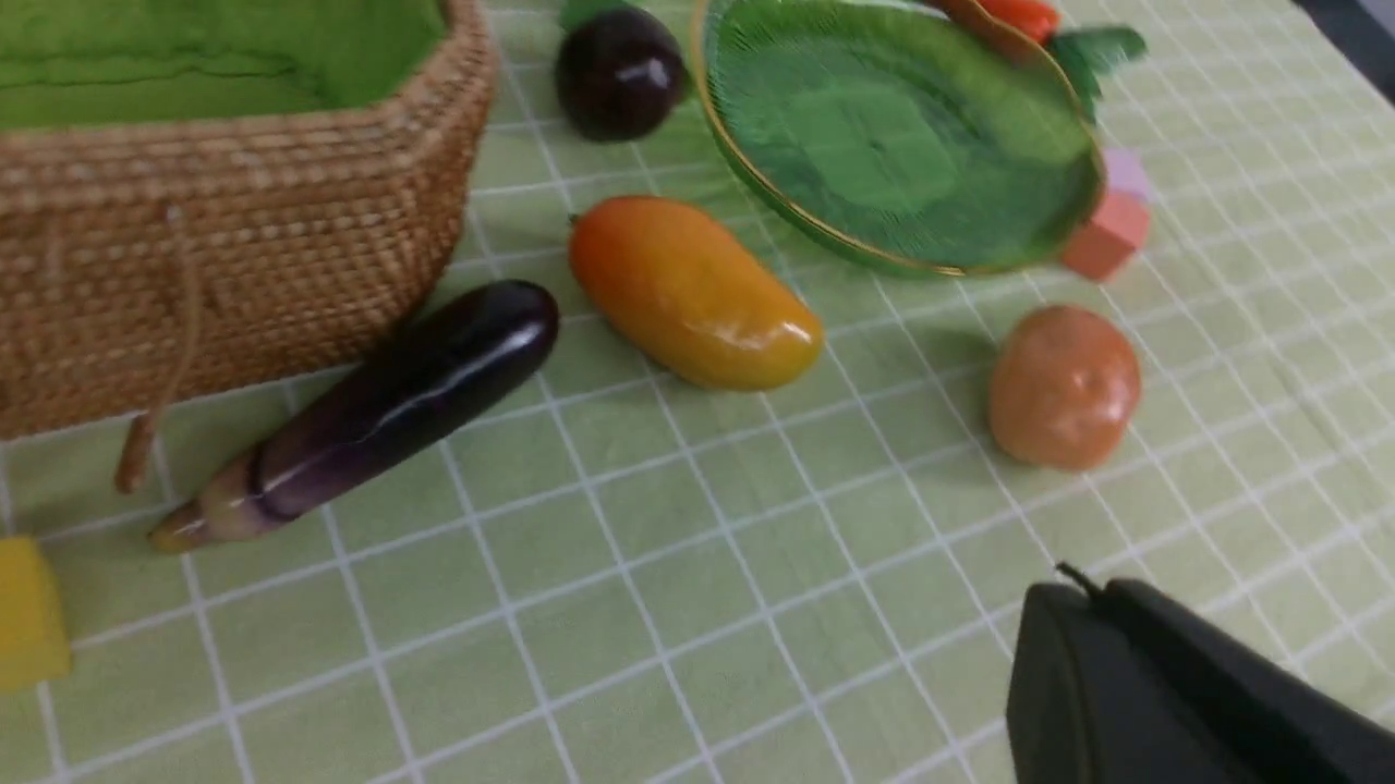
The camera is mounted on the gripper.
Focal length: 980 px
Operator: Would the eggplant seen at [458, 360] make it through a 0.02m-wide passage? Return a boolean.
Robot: False
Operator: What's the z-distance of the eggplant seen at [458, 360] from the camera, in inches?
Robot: 14.2in.
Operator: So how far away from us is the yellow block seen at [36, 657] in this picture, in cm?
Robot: 29.4cm.
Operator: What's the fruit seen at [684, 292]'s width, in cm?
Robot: 6.0cm.
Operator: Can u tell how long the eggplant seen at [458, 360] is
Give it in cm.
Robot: 16.2cm.
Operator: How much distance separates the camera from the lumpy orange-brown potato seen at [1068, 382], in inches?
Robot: 17.1in.
